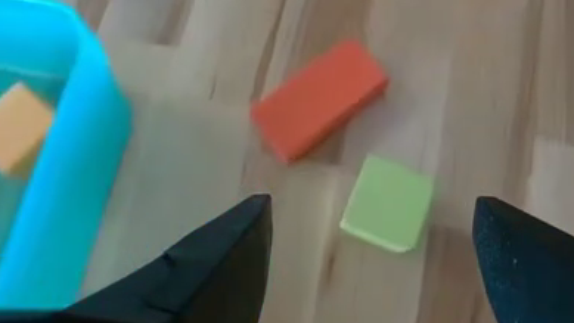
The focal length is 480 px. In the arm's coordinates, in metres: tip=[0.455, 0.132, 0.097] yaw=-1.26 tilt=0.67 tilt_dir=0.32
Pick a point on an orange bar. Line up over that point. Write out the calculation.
Orange bar: pixel (332, 87)
Where the gripper would land: (366, 256)
Offset right in the picture: about -0.014 m
Offset up in the picture: about 0.074 m
Picture right, in the arm's axes = (cos(yaw), sin(yaw)) = (cos(-1.26), sin(-1.26)) = (0.306, -0.952)
Picture up, in the arm's axes = (-sin(yaw), cos(yaw)) = (0.952, 0.306)
Move = offset right * picture right + offset up * picture up = -0.014 * (0.306, -0.952) + 0.074 * (0.952, 0.306) = (0.066, 0.036) m
New position = tip + move = (0.455, 0.132) + (0.066, 0.036) = (0.521, 0.168) m
Distance to move = sqrt(0.066^2 + 0.036^2) = 0.075 m
Lined up before moving (within 0.02 m)? 0.075 >= 0.02, so no
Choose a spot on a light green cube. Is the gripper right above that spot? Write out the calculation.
Light green cube: pixel (388, 201)
Where the gripper would land: (366, 256)
Offset right in the picture: about 0.008 m
Offset up in the picture: about 0.019 m
Picture right, in the arm's axes = (cos(yaw), sin(yaw)) = (cos(-1.26), sin(-1.26)) = (0.306, -0.952)
Picture up, in the arm's axes = (-sin(yaw), cos(yaw)) = (0.952, 0.306)
Move = offset right * picture right + offset up * picture up = 0.008 * (0.306, -0.952) + 0.019 * (0.952, 0.306) = (0.021, -0.002) m
New position = tip + move = (0.455, 0.132) + (0.021, -0.002) = (0.476, 0.130) m
Distance to move = sqrt(0.021^2 + (-0.002)^2) = 0.021 m
Lined up (within 0.02 m)? 0.021 >= 0.02, so no
